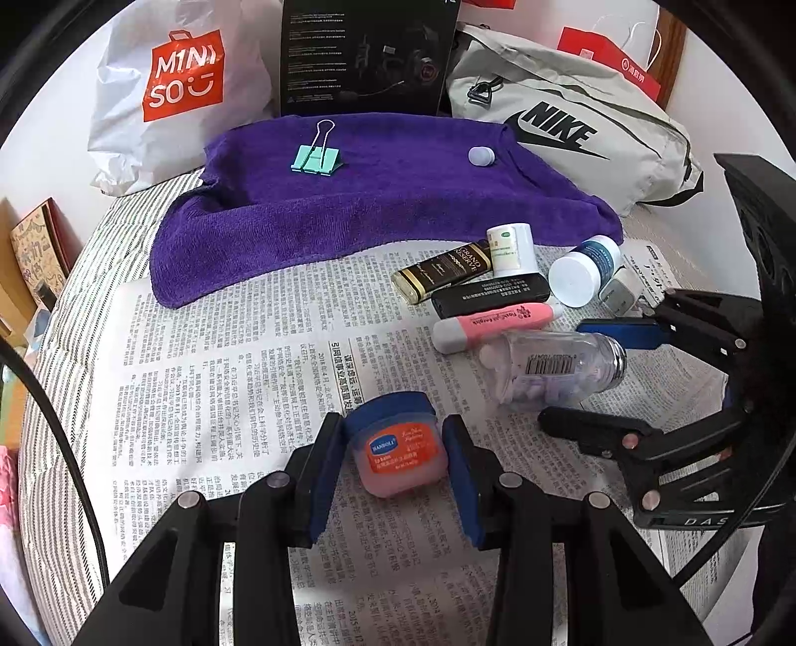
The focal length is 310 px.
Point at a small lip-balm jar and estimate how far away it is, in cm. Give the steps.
Pixel: (393, 434)
Edges: (354, 456), (438, 428)
Apparent size = √((438 - 354)² + (456 - 428)²) = 89 px
Actual size ≈ 3.2 cm
Depth = focal length × actual size / apparent size = 310 × 3.2 / 89 = 11.1 cm
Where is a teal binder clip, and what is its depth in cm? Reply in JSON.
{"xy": [322, 160], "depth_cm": 23.0}
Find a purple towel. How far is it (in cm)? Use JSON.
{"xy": [258, 216], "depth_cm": 14.8}
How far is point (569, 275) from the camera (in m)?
0.17
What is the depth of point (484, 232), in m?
0.20
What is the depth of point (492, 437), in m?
0.13
